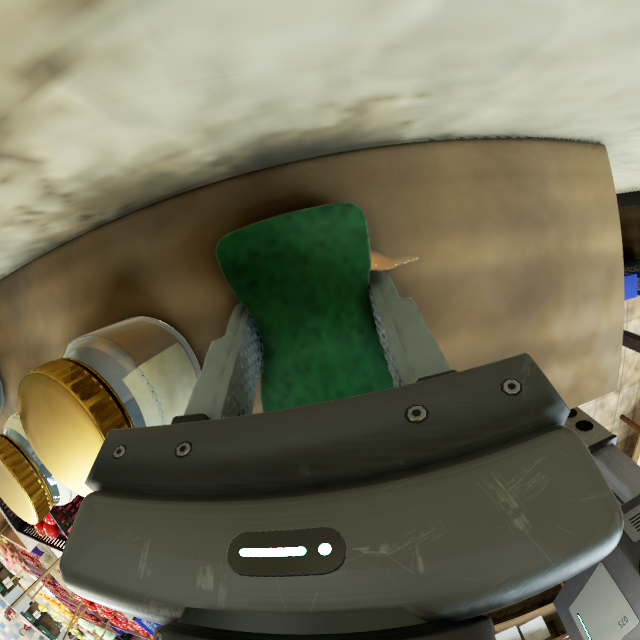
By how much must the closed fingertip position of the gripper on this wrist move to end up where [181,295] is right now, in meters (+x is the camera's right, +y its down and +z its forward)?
(-0.074, -0.006, 0.014)

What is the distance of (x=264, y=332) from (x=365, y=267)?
0.167 feet

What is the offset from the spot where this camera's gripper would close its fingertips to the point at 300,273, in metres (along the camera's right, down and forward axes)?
(-0.005, -0.011, -0.024)

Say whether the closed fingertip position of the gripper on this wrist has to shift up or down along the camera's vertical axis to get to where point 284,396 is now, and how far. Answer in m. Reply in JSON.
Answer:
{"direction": "down", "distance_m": 0.042}

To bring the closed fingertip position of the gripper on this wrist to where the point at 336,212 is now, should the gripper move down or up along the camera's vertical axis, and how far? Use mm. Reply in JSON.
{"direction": "up", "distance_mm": 36}

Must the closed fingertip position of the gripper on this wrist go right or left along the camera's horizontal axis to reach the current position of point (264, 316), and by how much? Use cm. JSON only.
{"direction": "left", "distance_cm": 2.0}

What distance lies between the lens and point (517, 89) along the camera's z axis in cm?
8.2

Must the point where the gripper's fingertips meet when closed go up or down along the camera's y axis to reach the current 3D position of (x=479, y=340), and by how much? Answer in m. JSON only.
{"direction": "down", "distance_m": 0.019}

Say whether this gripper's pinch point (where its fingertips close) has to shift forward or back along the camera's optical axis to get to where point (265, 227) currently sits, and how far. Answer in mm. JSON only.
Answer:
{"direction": "back", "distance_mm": 27}

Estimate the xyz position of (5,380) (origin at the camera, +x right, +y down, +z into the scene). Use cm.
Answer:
(-30.0, 5.8, 19.6)

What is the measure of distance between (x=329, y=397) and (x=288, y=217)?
0.079 m

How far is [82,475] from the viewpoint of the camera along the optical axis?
0.098m

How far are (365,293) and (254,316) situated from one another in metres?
0.048

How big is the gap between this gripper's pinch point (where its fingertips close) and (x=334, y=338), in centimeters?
2.6

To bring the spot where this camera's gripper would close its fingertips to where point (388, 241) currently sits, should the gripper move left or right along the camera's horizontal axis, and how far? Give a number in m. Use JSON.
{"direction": "right", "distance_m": 0.038}

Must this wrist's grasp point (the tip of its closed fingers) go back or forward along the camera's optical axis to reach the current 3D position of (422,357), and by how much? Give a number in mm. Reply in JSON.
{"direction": "back", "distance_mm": 64}

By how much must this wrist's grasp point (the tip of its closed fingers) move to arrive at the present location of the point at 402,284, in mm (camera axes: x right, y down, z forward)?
(45, -11, 6)

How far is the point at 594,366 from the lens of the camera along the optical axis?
16.1cm

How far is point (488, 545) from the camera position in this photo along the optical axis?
3.3 centimetres

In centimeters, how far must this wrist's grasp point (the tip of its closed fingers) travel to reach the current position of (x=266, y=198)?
6.0
